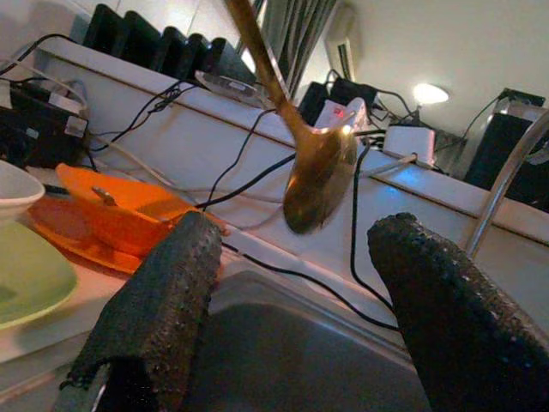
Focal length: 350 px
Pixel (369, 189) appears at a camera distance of 486 millimetres.
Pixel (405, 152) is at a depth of 452 millimetres.
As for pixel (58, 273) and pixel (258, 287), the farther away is pixel (258, 287).
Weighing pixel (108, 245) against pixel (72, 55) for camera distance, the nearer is pixel (108, 245).
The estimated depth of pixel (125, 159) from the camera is 618 millimetres.
